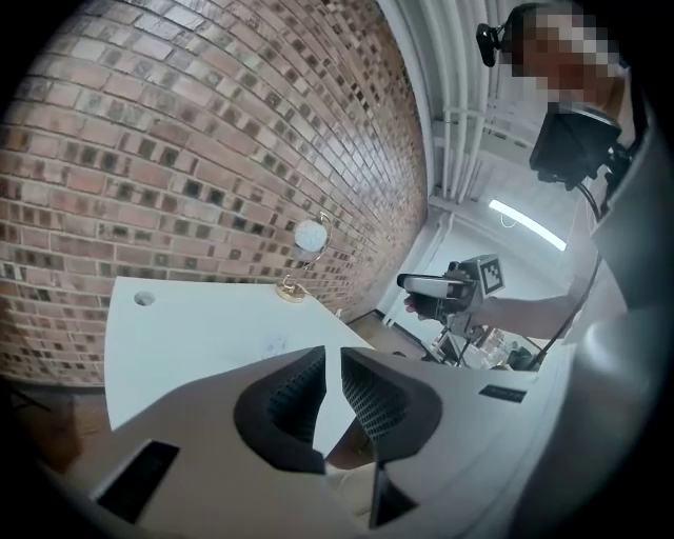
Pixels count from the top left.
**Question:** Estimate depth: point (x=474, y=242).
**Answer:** 269.1 centimeters

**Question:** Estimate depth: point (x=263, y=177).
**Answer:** 49.7 centimeters

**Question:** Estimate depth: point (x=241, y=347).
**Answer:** 35.1 centimeters

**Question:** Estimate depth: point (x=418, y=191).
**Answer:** 188.0 centimeters

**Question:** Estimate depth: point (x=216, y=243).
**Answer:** 48.8 centimeters

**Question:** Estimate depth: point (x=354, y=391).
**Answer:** 8.9 centimeters

